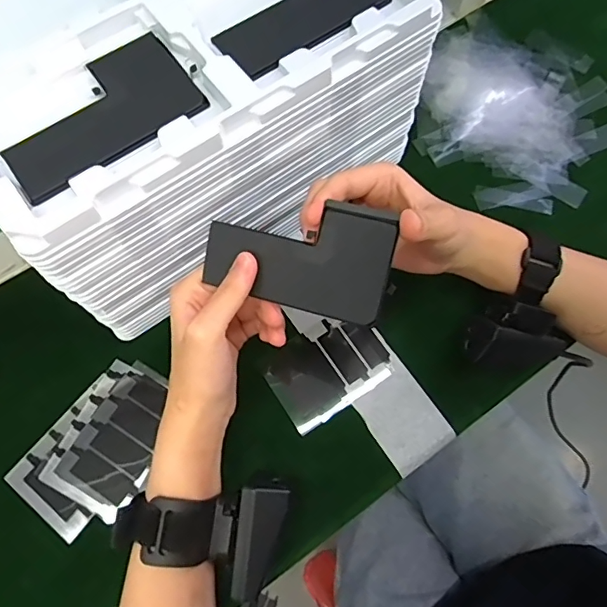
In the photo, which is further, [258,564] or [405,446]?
[405,446]

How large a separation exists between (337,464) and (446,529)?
0.739 ft

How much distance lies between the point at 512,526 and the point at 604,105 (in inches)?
15.98

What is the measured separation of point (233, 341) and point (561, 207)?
0.978 feet

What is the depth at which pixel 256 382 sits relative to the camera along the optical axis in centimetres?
35.2

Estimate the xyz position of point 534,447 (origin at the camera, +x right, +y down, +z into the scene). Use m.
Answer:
(0.241, 0.150, 0.505)

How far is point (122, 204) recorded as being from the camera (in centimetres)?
24.8

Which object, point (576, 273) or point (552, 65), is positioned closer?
point (576, 273)

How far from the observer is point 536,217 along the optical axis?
0.410m

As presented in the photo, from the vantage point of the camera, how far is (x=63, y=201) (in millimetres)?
240

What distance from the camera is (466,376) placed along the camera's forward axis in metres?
0.356

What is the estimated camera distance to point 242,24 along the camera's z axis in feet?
0.951

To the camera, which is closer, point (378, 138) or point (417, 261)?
point (417, 261)

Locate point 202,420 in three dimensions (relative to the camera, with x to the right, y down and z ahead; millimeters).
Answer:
(-58, 67, 278)

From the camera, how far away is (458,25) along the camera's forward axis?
1.524 ft

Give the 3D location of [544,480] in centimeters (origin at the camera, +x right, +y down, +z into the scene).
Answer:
(24.1, 17.7, 48.5)

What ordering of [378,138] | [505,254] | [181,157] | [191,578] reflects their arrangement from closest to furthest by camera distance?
[181,157] → [191,578] → [505,254] → [378,138]

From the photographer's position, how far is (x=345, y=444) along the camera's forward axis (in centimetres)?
34.6

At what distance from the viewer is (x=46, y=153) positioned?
256 mm

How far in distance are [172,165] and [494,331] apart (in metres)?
0.223

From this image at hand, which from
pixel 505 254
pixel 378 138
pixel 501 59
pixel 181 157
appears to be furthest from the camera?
pixel 501 59

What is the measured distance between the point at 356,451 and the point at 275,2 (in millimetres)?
298

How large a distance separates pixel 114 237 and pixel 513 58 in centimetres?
40.5
